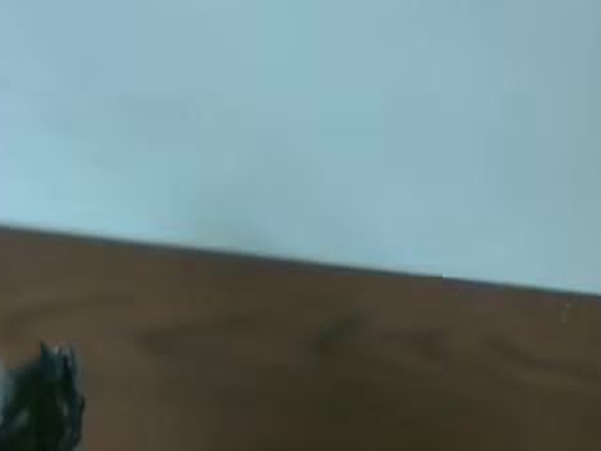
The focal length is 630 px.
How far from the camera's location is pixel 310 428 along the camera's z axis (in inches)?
18.83

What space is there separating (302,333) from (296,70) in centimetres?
22.1

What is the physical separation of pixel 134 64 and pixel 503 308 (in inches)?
15.78

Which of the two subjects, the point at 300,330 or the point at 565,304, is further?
the point at 565,304

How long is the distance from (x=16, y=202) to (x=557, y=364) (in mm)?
495

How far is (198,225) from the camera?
569 mm

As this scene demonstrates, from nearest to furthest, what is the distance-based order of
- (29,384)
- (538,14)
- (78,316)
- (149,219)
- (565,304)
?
(29,384) < (538,14) < (78,316) < (149,219) < (565,304)

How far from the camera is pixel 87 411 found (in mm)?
465

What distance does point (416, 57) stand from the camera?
0.461m

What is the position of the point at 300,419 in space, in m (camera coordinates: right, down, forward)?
(0.002, 0.145, 0.484)

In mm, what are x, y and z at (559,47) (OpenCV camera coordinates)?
(199, -136, 454)

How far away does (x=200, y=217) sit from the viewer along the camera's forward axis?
22.13 inches

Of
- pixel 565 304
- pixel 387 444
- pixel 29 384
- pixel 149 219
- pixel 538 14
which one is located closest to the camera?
pixel 29 384

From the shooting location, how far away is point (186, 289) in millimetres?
561

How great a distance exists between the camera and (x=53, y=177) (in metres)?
0.535

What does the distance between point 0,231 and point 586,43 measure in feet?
1.679

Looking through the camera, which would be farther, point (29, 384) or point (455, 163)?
point (455, 163)

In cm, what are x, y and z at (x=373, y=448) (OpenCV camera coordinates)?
(5.6, 16.6, 47.5)

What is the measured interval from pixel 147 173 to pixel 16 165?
0.334 feet

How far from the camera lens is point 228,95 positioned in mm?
484

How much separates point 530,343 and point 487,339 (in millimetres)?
44

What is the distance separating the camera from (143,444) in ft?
1.484

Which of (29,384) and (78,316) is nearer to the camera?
(29,384)
